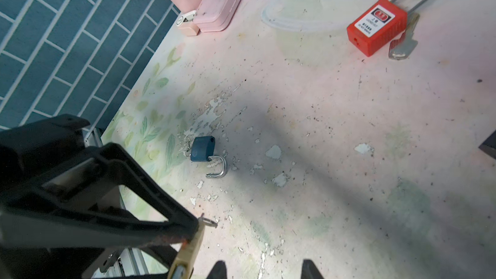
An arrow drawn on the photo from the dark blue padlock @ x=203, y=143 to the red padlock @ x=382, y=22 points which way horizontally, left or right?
right

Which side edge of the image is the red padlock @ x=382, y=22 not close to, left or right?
left

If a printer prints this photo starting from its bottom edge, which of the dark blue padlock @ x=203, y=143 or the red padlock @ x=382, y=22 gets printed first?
the dark blue padlock

